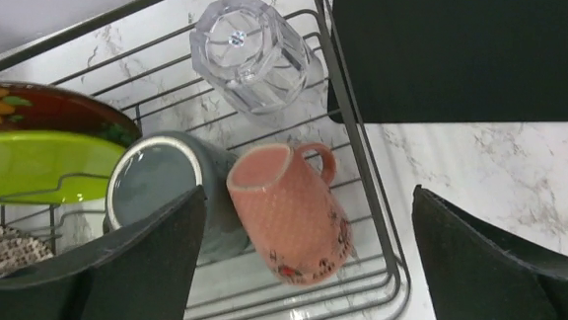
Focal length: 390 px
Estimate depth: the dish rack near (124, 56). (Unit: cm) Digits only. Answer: 41.9
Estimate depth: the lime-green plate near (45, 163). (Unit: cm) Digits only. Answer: 27.9
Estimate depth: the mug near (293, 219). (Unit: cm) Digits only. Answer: 23.6
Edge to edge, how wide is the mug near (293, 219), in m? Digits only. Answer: 0.065
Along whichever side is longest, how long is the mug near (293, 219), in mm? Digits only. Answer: 98
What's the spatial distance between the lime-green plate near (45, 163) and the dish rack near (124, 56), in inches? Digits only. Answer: 7.0
